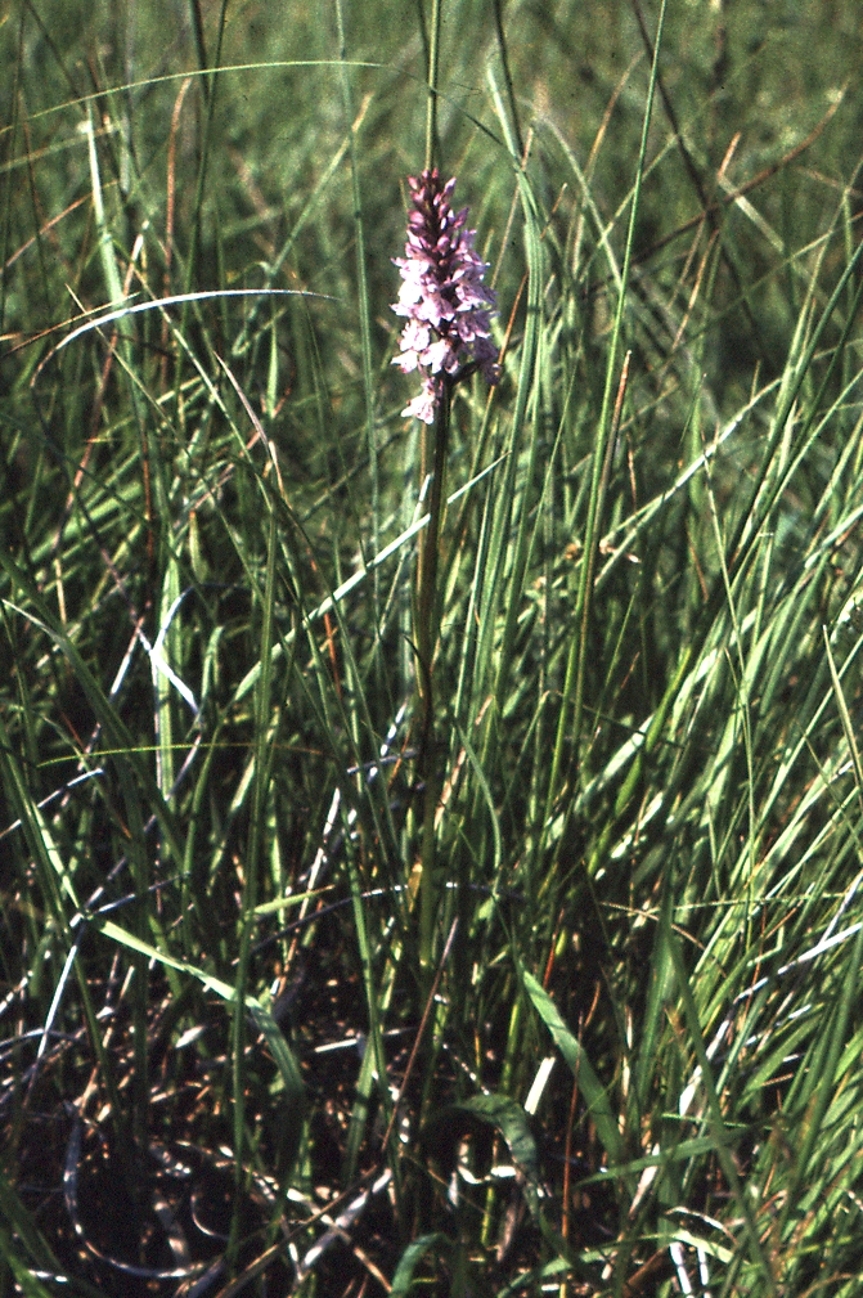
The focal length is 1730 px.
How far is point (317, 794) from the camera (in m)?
0.621
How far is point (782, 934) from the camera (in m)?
0.575
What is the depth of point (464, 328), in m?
0.494
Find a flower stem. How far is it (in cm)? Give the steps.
Pixel: (427, 668)
Edges: (422, 979), (448, 382)
Size in the image = √((448 − 422)² + (979 − 382)²) = 598 px
Physical size ≈ 18.0 cm
Distance from the camera = focal length × physical size ÷ size in the image = 1730 × 18.0 ÷ 598 = 52.1 cm
